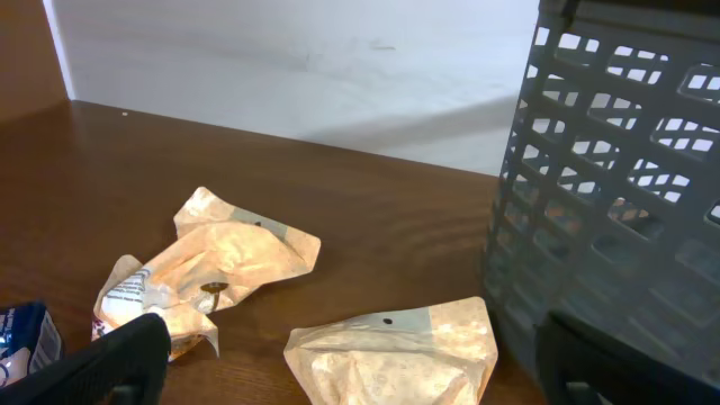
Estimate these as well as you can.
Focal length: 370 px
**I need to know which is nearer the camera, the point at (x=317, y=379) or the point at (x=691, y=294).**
the point at (x=691, y=294)

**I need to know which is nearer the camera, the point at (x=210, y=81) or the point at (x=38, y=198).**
the point at (x=38, y=198)

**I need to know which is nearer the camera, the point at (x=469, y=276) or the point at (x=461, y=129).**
the point at (x=469, y=276)

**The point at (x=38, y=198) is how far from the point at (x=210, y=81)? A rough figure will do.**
approximately 30 cm

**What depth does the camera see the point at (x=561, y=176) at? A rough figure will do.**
approximately 22 cm

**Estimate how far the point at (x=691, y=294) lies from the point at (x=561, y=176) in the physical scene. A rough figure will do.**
approximately 9 cm

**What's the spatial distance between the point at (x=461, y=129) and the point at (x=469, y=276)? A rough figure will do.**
approximately 29 cm

